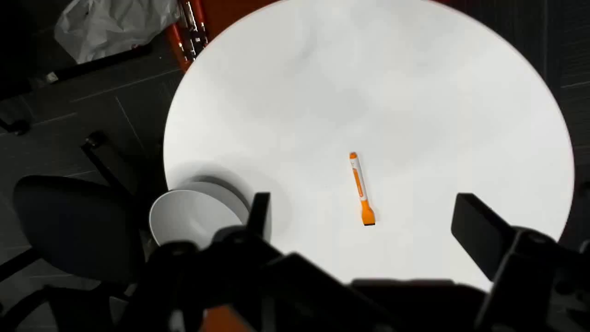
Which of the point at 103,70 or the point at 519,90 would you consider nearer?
the point at 519,90

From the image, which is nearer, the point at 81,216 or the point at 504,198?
the point at 504,198

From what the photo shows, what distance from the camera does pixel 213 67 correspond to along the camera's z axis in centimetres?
46.5

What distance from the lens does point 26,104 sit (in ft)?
5.279

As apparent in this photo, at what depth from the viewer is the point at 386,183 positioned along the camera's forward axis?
49.1cm

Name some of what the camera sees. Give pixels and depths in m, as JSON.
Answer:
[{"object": "bowl", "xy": [193, 213], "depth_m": 0.608}]

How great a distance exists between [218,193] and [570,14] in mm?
1168

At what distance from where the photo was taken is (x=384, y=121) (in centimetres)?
44.9

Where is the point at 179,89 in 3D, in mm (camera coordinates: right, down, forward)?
(-172, -114, 492)

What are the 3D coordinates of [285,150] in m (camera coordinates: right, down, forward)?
(-0.019, -0.025, 0.503)

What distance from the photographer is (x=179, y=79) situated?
4.496ft

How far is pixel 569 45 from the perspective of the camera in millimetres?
1049

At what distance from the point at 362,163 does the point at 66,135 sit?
1695 mm

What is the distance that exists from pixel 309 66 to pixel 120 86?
4.242 ft

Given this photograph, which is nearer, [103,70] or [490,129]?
[490,129]

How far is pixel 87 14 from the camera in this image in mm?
1043

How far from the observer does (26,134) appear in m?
1.708

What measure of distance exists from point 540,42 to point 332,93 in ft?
3.232
